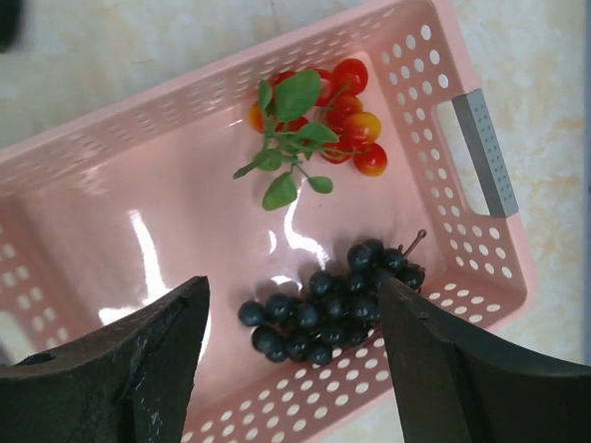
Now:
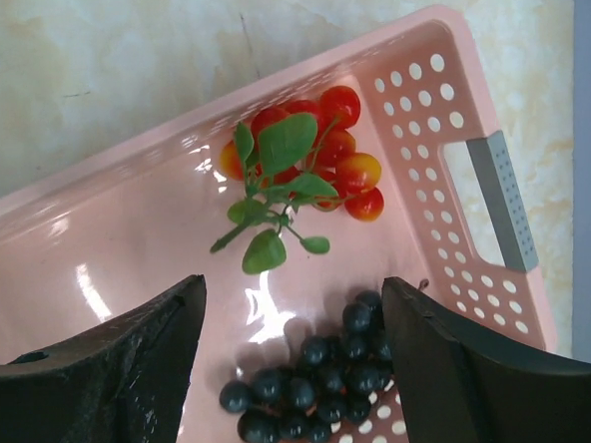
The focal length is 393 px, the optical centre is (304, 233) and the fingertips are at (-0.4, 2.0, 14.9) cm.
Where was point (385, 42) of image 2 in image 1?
[379, 13]
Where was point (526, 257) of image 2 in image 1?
[505, 203]
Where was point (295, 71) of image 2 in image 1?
[302, 32]
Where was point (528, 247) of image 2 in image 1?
[507, 194]
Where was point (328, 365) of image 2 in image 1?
[332, 295]
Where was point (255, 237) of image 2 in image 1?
[273, 181]
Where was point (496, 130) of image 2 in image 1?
[476, 88]
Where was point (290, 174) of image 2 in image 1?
[301, 123]
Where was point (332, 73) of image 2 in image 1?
[339, 41]
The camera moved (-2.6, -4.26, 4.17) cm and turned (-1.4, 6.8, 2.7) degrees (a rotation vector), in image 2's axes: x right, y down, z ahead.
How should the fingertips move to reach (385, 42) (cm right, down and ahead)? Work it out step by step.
In image 1: (379, 13)
Lens distortion: small
Corrected for the turn = (379, 13) rotated by (1.4, -6.8, -2.7) degrees = (322, 1)
Shift in x = 322 - 385 = -63 px
Pixels from centre = 322 - 304 = 18 px
Depth = (focal length * move right - pixels from centre * move ahead) / shift = (393 * (-2.6) - 18 * 4.17) / (-63) = (-1021.8 - 75.06) / (-63) = -1096.86 / (-63) = 17.4 cm
Right of the camera = (x - centre x) * depth / focal length = (385 - 304) * 17.4 / 393 = 3.6 cm
Down from the camera = (y - centre y) * depth / focal length = (42 - 233) * 17.4 / 393 = -8.5 cm
From the fingertips = (right, down, depth) - fingertips = (3.6, -8.5, 17.4) - (-0.4, 2.0, 14.9) = (4.0, -10.5, 2.5) cm
Between the fingers? no
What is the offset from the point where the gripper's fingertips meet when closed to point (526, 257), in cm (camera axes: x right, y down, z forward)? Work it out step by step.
In image 1: (505, 203)
Lens distortion: small
Corrected for the turn = (505, 203) rotated by (1.4, -6.8, -2.7) degrees = (448, 187)
Shift in x = 448 - 526 = -78 px
Pixels from centre = 448 - 304 = 144 px
Depth = (focal length * move right - pixels from centre * move ahead) / shift = (393 * (-2.6) - 144 * 4.17) / (-78) = (-1021.8 - 600.48) / (-78) = -1622.28 / (-78) = 20.8 cm
Right of the camera ~ 11.9 cm
Down from the camera ~ 1.3 cm
From the fingertips = (right, down, depth) - fingertips = (11.9, 1.3, 20.8) - (-0.4, 2.0, 14.9) = (12.3, -0.7, 5.9) cm
Between the fingers? no
